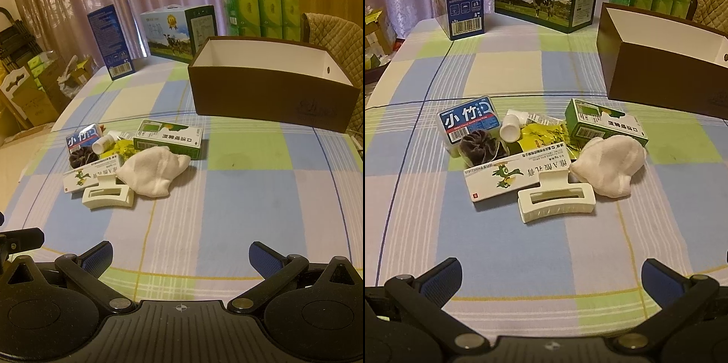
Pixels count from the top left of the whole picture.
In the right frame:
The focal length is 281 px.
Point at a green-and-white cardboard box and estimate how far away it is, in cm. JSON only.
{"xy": [604, 124], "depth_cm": 37.0}
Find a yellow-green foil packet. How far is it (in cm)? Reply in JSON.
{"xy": [542, 135], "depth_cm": 38.2}
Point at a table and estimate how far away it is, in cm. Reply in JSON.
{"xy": [691, 188], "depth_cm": 37.8}
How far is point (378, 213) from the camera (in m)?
0.313
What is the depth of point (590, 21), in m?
0.688
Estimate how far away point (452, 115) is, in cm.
35.8
